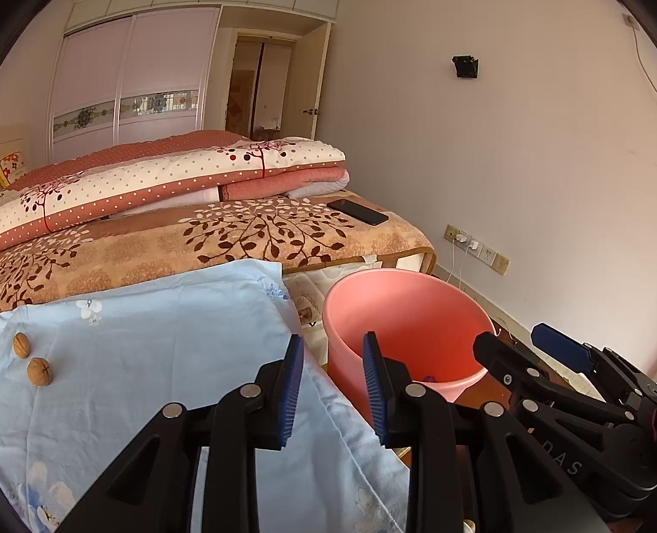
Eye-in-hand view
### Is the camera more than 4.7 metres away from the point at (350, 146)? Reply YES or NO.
NO

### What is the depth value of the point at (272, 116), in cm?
I'd estimate 311.6 centimetres.

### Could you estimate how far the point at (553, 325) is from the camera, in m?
The camera is 0.872 metres from the point at (553, 325).

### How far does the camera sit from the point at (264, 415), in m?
About 0.071 metres.

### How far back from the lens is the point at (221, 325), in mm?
Roughly 295 millimetres.

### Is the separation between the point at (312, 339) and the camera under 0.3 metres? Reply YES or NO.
NO

